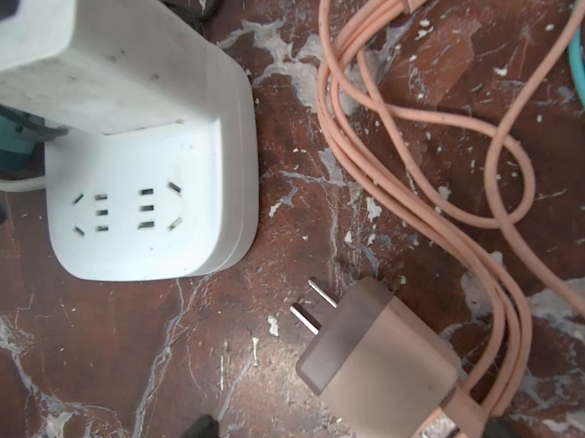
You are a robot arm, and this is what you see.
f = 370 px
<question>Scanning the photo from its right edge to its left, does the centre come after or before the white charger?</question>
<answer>before</answer>
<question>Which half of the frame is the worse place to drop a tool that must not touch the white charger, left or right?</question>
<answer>left</answer>
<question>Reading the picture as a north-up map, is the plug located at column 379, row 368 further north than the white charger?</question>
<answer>no</answer>
